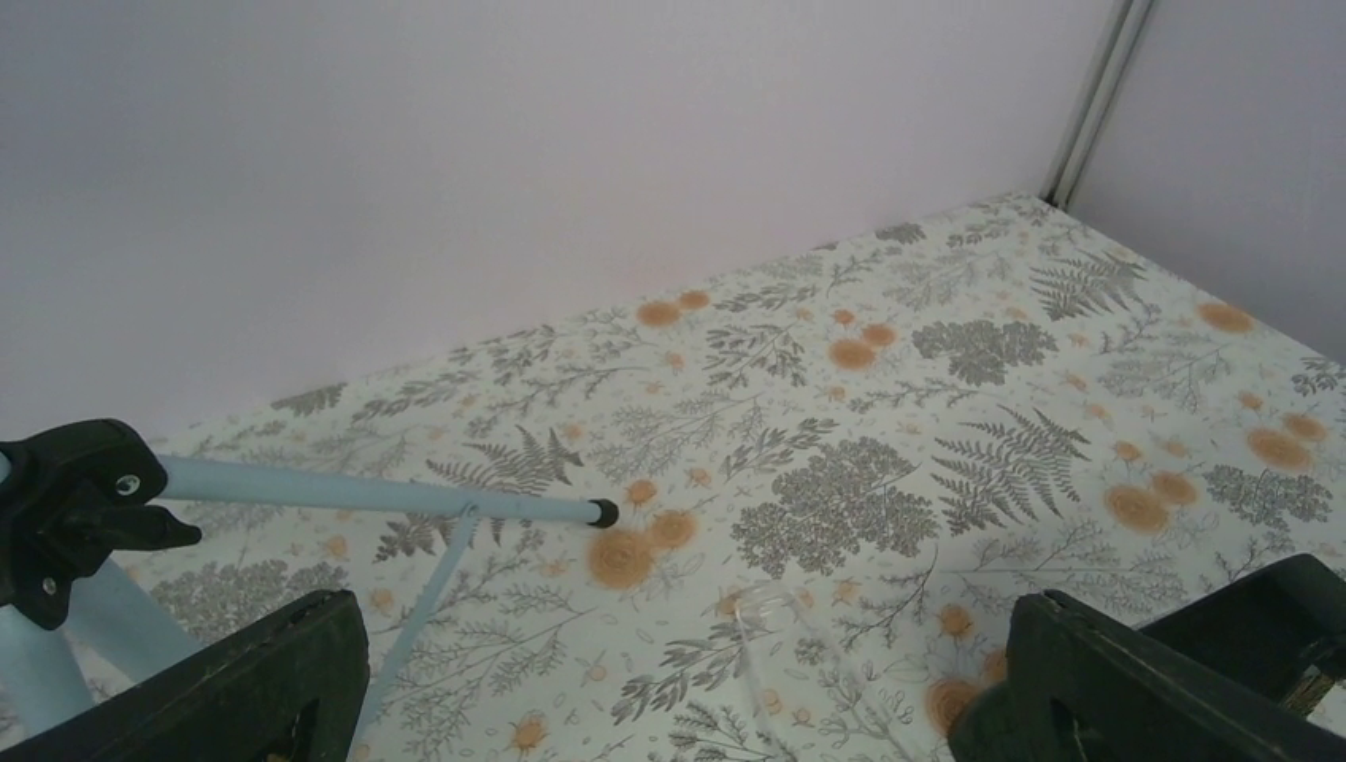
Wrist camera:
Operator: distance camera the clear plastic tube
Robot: About 40.7 cm.
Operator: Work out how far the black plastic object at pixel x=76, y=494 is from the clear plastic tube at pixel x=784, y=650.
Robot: About 34.5 cm.
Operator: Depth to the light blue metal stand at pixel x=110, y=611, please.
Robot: About 20.1 cm.
